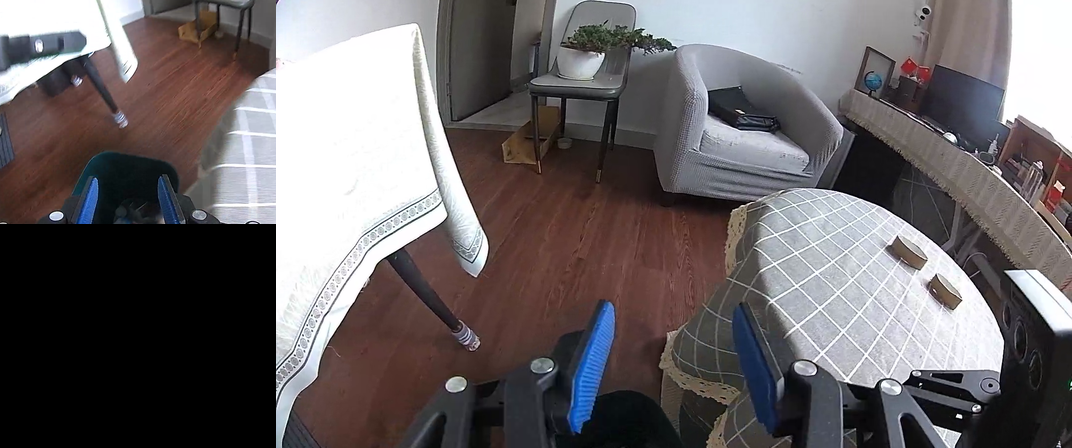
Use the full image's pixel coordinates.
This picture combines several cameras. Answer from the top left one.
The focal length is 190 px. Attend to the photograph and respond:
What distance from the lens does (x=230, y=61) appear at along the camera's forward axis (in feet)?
3.836

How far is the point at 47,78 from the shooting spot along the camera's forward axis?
3.546 feet

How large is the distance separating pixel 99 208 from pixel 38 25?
0.543 meters

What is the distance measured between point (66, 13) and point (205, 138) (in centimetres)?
69.5

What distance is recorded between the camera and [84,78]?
4.193ft

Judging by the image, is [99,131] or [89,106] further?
[89,106]

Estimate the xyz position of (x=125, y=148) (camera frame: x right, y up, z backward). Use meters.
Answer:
(-0.052, -0.158, -0.798)

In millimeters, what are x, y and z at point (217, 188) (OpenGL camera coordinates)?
(60, -54, -122)

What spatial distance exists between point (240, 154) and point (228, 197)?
0.040m

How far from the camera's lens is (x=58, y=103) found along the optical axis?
1.125m

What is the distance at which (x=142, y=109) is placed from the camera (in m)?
0.959

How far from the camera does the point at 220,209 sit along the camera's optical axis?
0.109 m

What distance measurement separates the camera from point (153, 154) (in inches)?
29.81

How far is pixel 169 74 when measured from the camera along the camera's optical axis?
3.750 ft

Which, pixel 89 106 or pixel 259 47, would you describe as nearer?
pixel 89 106

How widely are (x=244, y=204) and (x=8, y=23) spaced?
1.740ft
